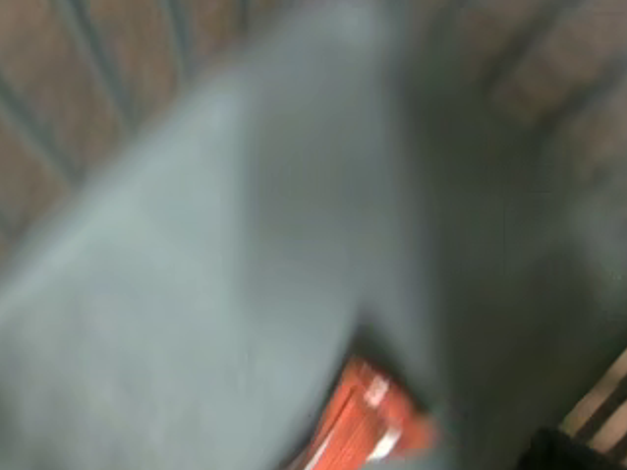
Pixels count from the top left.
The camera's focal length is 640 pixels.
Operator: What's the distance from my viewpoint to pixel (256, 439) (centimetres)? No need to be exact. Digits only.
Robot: 30
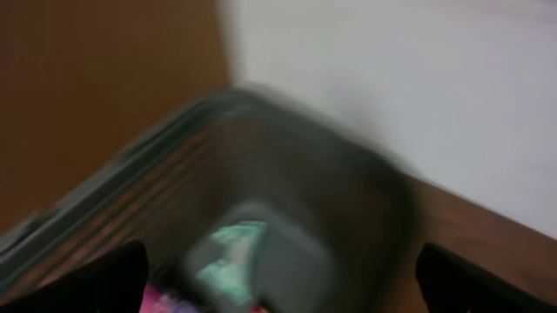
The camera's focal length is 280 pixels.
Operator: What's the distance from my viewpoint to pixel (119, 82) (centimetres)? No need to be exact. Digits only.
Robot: 47
